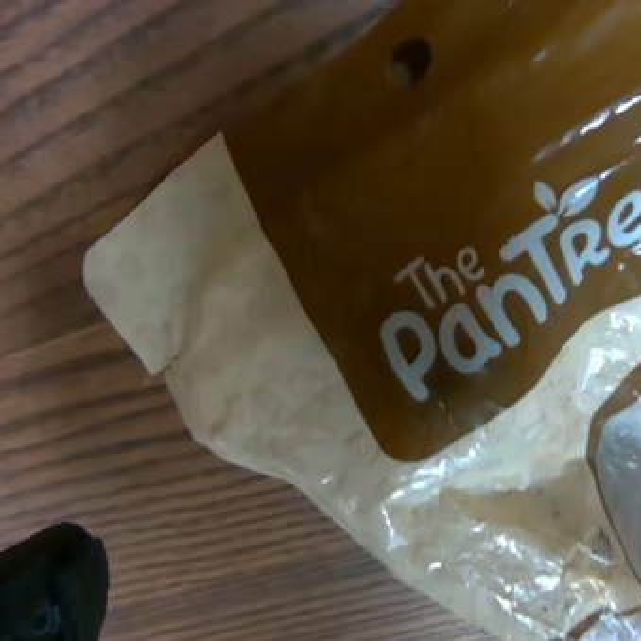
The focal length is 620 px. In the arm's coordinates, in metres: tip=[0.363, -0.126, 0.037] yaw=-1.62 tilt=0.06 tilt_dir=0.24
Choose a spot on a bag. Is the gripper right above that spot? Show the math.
Bag: at (537, 294)
Where the gripper would land: (391, 505)
Gap right in the image ≈ 0.023 m
Gap up in the image ≈ 0.038 m
Image right, in the arm's axes = (cos(yaw), sin(yaw)) = (cos(-1.62), sin(-1.62)) = (-0.049, -0.999)
Image up, in the arm's axes = (-sin(yaw), cos(yaw)) = (0.999, -0.049)
Move = gap right × image right + gap up × image up = 0.023 × (-0.049, -0.999) + 0.038 × (0.999, -0.049) = (0.037, -0.025) m
New position = tip + move = (0.363, -0.126) + (0.037, -0.025) = (0.400, -0.151) m
Distance to move = √(0.037² + (-0.025)²) = 0.045 m
Lined up (within 0.02 m)? 0.045 ≥ 0.02, so no
